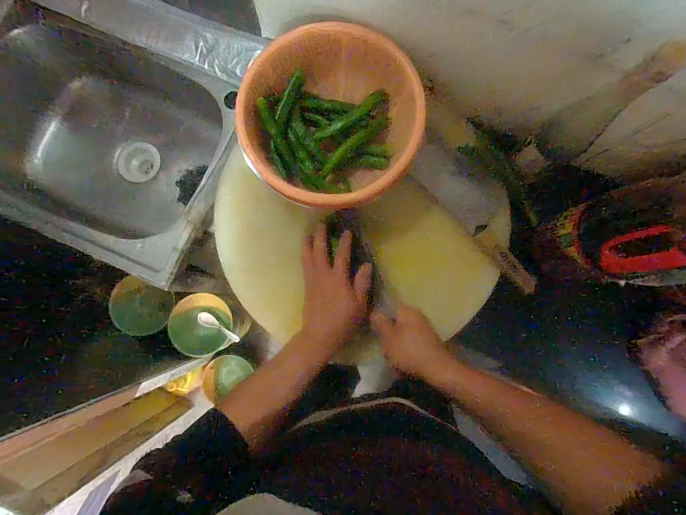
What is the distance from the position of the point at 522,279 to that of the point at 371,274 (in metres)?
0.23

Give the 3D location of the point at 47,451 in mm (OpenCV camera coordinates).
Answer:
(-601, 395, 648)

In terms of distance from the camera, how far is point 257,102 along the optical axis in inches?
17.72

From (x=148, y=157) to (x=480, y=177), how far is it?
0.87 m

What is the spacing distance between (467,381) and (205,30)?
0.80 metres

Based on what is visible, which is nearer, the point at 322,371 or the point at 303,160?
the point at 322,371

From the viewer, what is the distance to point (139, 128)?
2.821 feet

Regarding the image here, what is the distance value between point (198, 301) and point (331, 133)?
81.1cm

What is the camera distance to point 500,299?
485mm

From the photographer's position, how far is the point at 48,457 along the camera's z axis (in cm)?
64.4

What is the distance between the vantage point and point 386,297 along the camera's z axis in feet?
1.48

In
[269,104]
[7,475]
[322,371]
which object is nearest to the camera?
[322,371]

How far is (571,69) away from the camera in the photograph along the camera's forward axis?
0.42m

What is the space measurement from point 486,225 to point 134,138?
0.91m

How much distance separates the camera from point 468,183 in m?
0.52

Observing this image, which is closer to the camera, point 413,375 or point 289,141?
point 413,375

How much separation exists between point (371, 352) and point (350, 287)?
94 mm

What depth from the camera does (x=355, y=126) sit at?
49.7 cm

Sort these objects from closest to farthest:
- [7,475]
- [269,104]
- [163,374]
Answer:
[269,104]
[7,475]
[163,374]

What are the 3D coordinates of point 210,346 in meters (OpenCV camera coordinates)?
(-0.458, 0.305, 1.097)

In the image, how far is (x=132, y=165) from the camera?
87.5 centimetres

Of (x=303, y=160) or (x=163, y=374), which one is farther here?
(x=163, y=374)

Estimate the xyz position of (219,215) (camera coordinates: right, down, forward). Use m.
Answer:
(-0.195, -0.066, 0.504)
